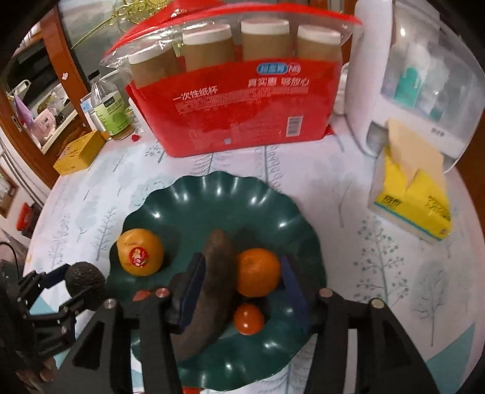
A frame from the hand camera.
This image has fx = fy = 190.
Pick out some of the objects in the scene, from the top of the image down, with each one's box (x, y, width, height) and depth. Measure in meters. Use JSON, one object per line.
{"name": "clear plastic bottle", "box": [88, 70, 46, 70], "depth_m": 0.280}
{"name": "dark green scalloped plate", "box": [106, 172, 220, 219], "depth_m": 0.221}
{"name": "brown root vegetable", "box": [171, 229, 66, 132], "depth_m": 0.129}
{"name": "orange fruit", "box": [117, 229, 47, 47], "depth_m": 0.157}
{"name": "orange fruit", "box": [237, 248, 44, 49], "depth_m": 0.147}
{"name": "cherry tomato", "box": [132, 290, 20, 11], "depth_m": 0.152}
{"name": "orange fruit", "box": [233, 303, 32, 32], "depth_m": 0.137}

